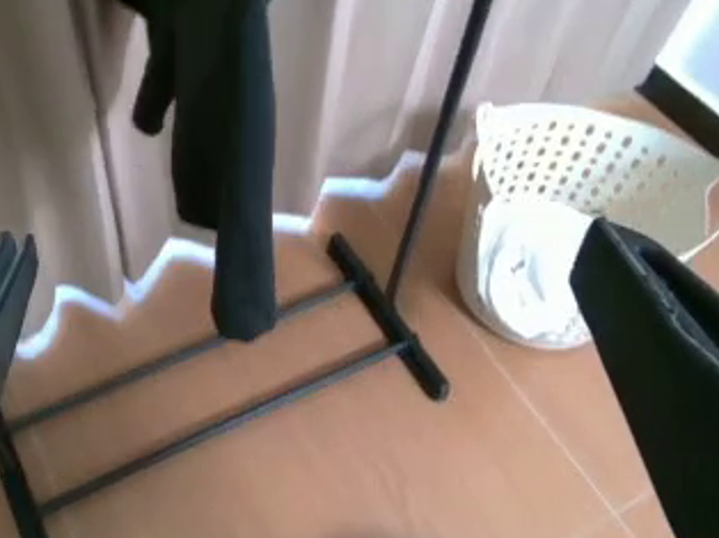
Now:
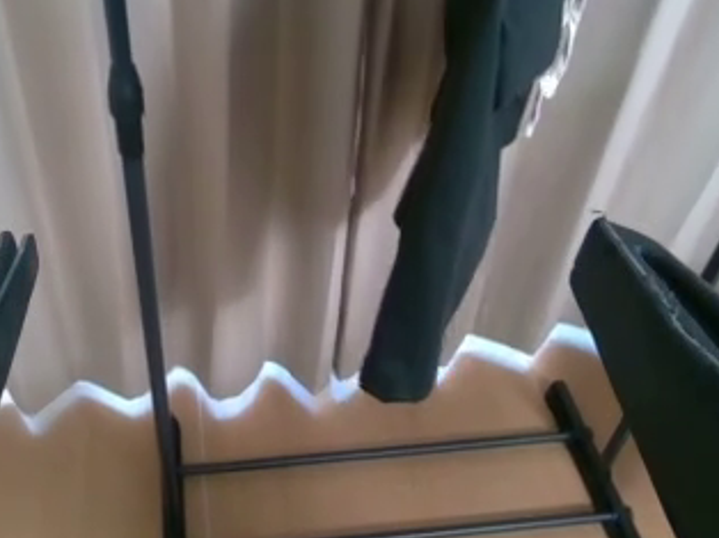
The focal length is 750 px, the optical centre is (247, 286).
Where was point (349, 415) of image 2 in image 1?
[153, 315]
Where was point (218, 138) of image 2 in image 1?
out of view
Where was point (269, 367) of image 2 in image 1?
[61, 291]
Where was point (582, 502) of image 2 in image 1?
[377, 339]
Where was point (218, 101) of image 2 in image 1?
out of view
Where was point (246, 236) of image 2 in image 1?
[0, 181]
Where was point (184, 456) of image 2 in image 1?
[5, 412]
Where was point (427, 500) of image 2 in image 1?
[245, 379]
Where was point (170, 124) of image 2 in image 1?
out of view
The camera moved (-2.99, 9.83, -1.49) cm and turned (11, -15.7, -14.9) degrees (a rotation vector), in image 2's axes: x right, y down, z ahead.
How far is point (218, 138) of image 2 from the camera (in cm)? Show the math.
In image 1: out of view, so can't triangulate
Estimated depth ≈ 110.4 cm
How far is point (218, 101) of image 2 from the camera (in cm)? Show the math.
In image 1: out of view, so can't triangulate
Estimated depth ≈ 106.1 cm
